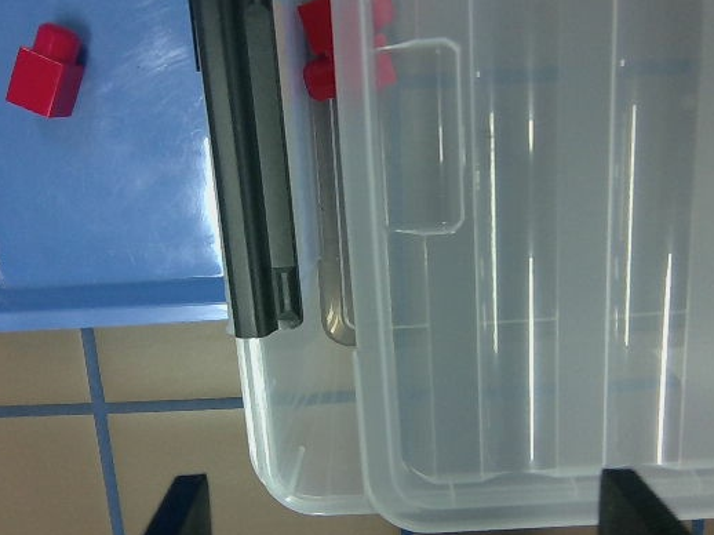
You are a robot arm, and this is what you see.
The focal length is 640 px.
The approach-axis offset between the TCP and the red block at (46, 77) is 0.27 meters.
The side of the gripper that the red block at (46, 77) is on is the left.
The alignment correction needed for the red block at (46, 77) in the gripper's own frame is 0.21 meters left and 0.15 meters up.
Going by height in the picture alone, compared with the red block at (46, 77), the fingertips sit lower.
